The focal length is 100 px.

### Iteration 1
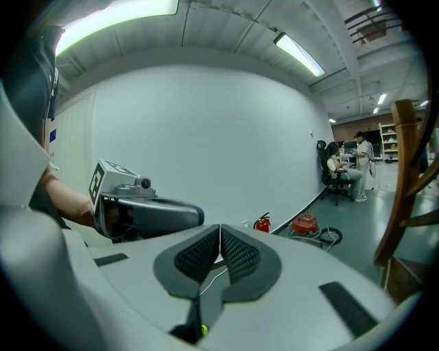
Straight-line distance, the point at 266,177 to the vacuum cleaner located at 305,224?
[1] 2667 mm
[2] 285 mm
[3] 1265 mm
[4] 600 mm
[4] 600 mm
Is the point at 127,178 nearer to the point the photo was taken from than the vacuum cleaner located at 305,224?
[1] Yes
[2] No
[1] Yes

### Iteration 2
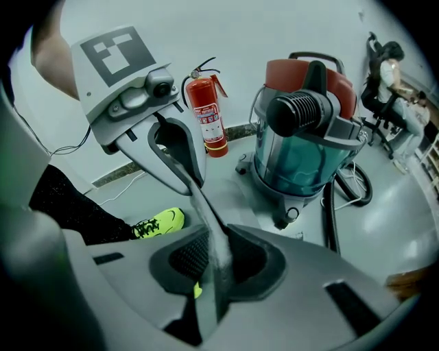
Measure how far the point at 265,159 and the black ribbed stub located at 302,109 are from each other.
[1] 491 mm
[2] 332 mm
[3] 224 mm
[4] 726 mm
[3] 224 mm
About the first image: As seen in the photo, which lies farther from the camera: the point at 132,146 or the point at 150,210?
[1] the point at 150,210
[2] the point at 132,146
[2] the point at 132,146
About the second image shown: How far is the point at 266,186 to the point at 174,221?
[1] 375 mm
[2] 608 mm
[1] 375 mm
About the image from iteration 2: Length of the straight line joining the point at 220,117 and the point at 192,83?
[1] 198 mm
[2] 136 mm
[1] 198 mm
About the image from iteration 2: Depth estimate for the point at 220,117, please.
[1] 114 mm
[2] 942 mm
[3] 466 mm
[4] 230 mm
[3] 466 mm
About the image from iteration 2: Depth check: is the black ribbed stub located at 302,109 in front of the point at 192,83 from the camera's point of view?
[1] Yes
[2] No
[1] Yes
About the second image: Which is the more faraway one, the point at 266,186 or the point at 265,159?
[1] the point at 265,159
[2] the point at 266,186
[2] the point at 266,186
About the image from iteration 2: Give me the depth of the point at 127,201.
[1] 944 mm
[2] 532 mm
[2] 532 mm
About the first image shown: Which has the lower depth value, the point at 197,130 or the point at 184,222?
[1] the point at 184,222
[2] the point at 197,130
[1] the point at 184,222
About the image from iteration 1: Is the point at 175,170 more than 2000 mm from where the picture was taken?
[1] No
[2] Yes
[1] No
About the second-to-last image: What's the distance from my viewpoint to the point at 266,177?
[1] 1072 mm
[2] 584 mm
[1] 1072 mm
